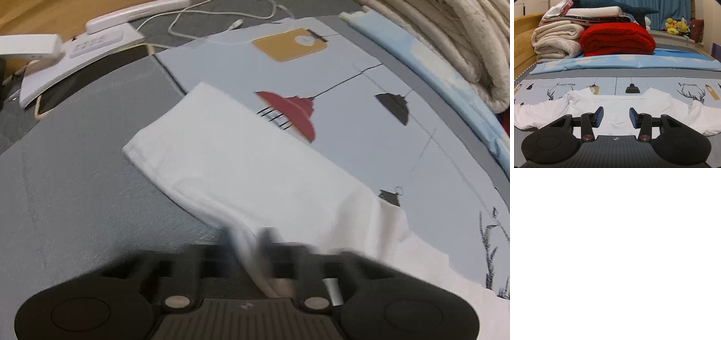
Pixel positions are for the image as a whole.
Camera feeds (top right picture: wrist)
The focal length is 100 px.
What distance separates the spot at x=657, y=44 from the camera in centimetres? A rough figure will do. 100
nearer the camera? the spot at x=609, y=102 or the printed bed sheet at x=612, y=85 spot at x=609, y=102
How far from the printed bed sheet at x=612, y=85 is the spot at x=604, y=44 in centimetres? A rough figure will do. 40
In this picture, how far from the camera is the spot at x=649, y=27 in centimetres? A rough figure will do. 103
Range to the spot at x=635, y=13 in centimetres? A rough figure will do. 67
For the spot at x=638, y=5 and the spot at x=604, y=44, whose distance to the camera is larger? spot at x=638, y=5
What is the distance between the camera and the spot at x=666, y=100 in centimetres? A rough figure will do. 33
